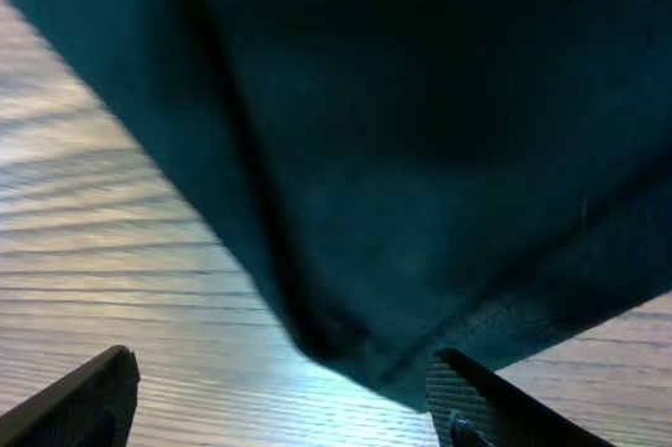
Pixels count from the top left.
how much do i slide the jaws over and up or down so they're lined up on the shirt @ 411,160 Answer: I'd say 1.1 in right and 1.8 in up.
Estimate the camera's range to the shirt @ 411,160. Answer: About 3.5 in.
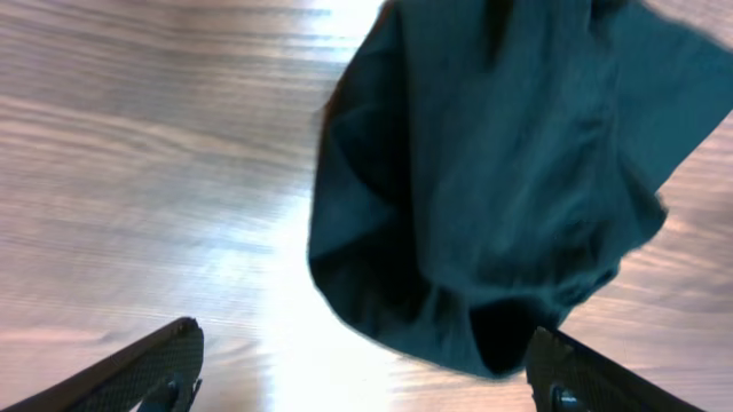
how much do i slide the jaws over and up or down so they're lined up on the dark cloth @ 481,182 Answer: I'd say 2.0 in right and 0.4 in up.
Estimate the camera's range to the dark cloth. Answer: About 6.5 in.
